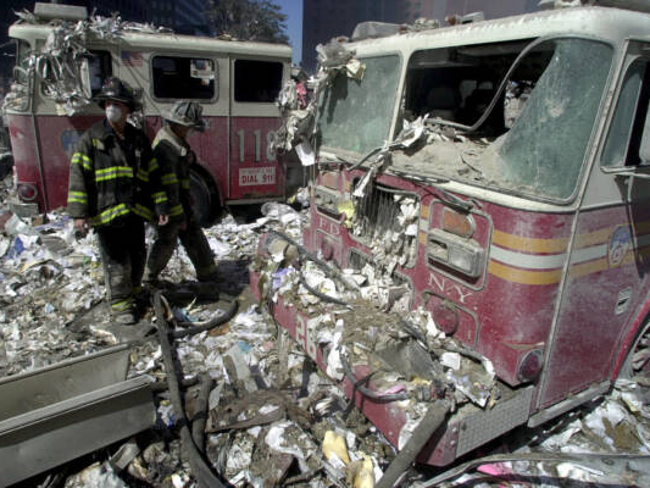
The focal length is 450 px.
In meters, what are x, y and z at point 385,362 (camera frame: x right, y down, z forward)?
(0.35, 0.68, 2.59)

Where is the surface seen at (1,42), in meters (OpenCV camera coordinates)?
(-21.39, -13.36, 29.26)

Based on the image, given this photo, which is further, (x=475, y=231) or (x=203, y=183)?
(x=203, y=183)

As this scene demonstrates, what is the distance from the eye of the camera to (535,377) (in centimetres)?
239

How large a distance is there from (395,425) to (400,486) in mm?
419

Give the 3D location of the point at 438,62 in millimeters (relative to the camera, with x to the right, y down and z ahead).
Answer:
(806, -1289, 3235)

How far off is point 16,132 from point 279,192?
3647 mm

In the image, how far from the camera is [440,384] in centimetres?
228

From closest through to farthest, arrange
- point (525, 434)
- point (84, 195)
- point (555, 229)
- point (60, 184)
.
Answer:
point (555, 229) < point (525, 434) < point (84, 195) < point (60, 184)

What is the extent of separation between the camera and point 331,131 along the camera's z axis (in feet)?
12.4

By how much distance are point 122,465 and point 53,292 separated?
2.84 m

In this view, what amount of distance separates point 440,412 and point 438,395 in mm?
140

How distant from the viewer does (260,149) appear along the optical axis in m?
6.86

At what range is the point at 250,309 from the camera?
442cm

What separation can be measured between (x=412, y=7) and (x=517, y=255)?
28.4 metres

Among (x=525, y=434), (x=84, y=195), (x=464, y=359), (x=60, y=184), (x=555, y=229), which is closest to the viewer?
(x=555, y=229)

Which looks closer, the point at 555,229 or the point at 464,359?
the point at 555,229

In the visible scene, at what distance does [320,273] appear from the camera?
138 inches

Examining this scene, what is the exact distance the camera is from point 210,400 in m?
3.12

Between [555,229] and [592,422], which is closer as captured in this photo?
[555,229]

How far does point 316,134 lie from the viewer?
3.96m

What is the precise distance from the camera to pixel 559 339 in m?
2.40

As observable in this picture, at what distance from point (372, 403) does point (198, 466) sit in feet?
3.24
